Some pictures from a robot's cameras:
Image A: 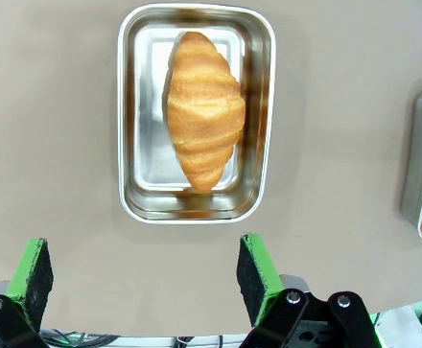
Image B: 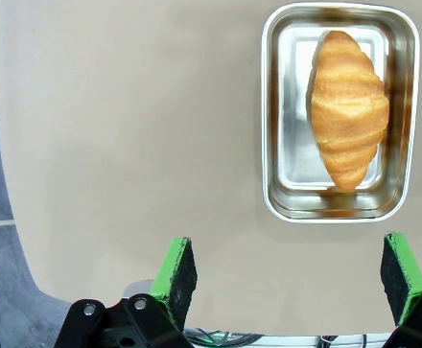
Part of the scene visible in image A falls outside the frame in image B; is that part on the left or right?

right

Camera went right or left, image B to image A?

right

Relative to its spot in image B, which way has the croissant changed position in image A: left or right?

left

